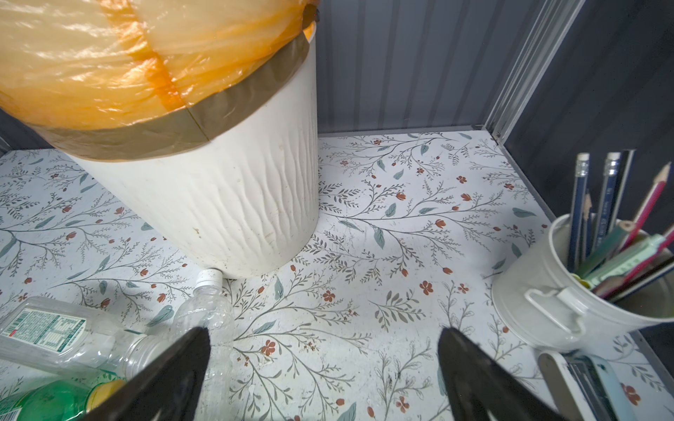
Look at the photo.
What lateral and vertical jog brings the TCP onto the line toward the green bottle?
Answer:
0.24 meters left, 0.16 meters down
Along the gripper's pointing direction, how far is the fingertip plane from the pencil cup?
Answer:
About 0.09 meters
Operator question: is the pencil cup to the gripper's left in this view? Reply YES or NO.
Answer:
NO
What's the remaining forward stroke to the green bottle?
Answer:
About 0.06 meters
